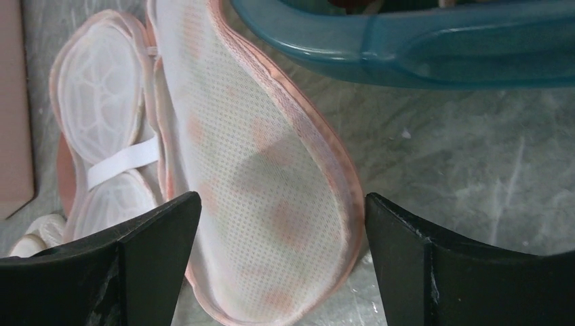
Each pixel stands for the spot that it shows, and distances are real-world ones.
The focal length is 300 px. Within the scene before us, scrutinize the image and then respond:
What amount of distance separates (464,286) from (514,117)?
11.0 cm

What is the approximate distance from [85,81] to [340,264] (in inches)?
13.73

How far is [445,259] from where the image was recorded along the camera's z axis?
0.069 metres

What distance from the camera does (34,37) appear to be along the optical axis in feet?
1.624

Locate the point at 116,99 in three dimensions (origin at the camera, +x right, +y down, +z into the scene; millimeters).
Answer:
(-184, -65, 305)

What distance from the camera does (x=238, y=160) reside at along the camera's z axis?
0.525ft

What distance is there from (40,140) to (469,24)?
0.596 meters

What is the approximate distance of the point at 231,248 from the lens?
18.1cm

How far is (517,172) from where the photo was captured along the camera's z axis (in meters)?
0.134

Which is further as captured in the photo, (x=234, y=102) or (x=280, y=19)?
(x=234, y=102)

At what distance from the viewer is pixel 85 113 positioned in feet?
1.084

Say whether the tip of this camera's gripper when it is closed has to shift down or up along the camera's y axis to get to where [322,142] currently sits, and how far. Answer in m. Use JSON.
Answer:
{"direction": "up", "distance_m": 0.027}

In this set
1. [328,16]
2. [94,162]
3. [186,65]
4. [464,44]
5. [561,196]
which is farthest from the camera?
[94,162]

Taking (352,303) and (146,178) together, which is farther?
(146,178)

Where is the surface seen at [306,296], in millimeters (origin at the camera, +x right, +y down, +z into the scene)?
(7, 76, 165)

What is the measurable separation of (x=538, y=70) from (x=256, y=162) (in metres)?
0.117

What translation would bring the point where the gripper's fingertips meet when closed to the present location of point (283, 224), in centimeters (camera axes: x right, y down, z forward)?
(0.1, 1.5, 0.8)

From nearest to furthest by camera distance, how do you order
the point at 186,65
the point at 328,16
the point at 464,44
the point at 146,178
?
the point at 464,44, the point at 328,16, the point at 186,65, the point at 146,178

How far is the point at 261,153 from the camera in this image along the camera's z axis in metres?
0.151

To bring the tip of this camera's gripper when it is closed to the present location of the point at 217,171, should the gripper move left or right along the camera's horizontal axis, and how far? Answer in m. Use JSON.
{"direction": "left", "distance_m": 0.038}

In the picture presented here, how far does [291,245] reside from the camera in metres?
0.159

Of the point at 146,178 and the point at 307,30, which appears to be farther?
the point at 146,178

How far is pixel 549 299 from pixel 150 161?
279mm

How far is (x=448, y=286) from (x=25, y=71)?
26.97 inches

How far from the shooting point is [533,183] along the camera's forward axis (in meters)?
0.131

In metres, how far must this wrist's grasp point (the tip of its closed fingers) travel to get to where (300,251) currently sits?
0.032

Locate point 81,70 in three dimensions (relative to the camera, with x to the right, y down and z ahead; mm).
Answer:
(-241, -103, 331)
